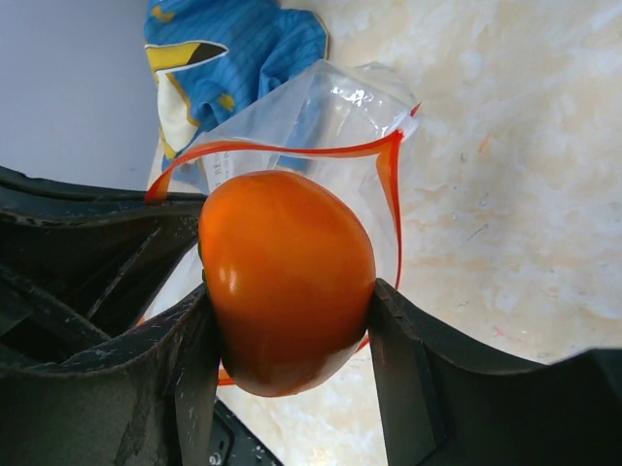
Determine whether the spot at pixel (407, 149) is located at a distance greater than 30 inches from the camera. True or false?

false

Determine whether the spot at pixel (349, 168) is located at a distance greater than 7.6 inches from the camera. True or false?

true

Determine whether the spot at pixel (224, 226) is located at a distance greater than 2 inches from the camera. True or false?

true

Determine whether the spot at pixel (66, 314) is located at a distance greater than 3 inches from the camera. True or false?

true

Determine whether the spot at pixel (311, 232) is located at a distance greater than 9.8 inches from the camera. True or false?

false

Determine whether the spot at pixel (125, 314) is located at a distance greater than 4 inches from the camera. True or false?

true

